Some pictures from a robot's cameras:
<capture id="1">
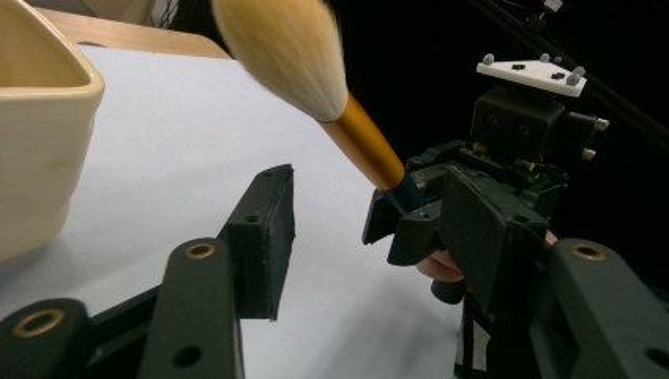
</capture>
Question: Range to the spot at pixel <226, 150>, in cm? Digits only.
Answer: 36.8

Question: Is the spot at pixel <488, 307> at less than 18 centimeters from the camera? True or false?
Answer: True

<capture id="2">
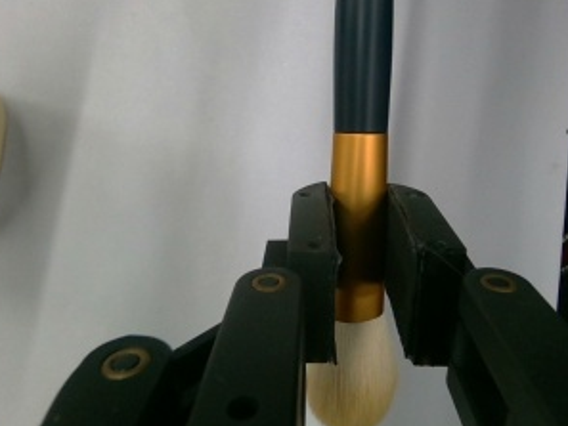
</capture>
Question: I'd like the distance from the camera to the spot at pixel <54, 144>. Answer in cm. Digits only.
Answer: 21.5

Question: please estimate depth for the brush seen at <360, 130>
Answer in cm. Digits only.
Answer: 8.0

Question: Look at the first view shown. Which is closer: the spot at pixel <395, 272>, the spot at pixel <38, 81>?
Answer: spot at pixel <38, 81>

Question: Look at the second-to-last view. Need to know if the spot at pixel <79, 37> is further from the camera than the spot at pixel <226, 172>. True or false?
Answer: True

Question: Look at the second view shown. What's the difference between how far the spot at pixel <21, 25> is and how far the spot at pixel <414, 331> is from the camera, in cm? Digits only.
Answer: 14.6

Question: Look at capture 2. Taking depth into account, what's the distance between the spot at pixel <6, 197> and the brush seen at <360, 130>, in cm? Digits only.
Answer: 20.2

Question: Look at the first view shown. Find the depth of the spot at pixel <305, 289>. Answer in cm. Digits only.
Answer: 29.0

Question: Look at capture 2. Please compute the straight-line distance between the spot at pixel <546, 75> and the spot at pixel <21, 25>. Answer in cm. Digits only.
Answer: 26.9

